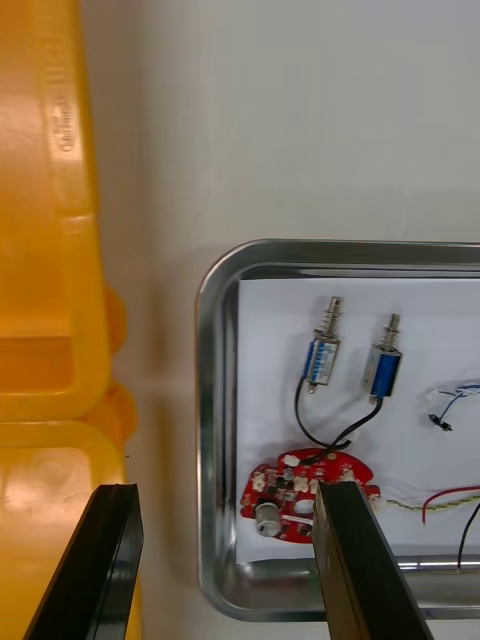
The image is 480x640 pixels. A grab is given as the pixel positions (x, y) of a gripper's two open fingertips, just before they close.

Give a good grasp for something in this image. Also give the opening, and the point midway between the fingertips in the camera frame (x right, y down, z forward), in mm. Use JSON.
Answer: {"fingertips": [[351, 367], [404, 375]], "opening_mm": 35, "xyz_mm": [94, 39, 248]}

